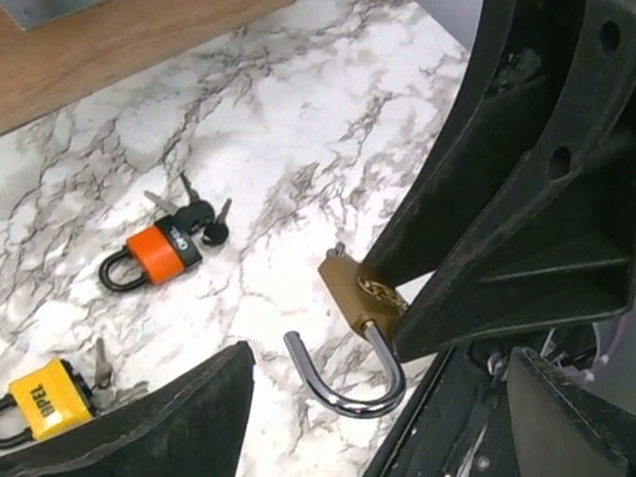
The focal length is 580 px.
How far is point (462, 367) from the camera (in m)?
0.570
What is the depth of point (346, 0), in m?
0.676
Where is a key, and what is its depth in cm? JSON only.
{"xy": [214, 232], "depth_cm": 49.1}
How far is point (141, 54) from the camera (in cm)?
51.8
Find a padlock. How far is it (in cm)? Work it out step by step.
Pixel: (165, 251)
Opposite edges: (105, 286), (187, 235)
Size in pixels = sqrt((187 - 105)^2 + (286 - 235)^2) = 97 px
Actual size: about 7.2 cm
Depth = focal length * actual size / size in pixels = 580 * 7.2 / 97 = 43.1 cm
